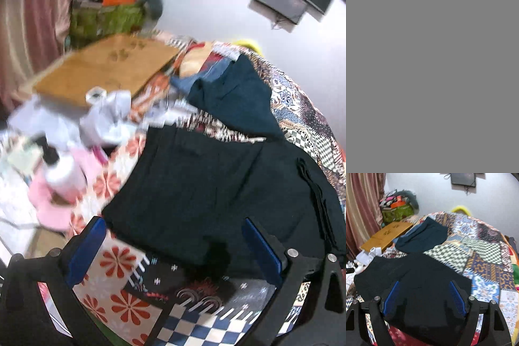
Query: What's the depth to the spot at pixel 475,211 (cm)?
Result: 109.1
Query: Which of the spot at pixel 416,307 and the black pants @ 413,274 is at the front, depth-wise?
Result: spot at pixel 416,307
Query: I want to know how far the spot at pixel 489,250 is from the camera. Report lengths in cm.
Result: 41.3
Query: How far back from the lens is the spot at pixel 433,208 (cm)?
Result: 139.0
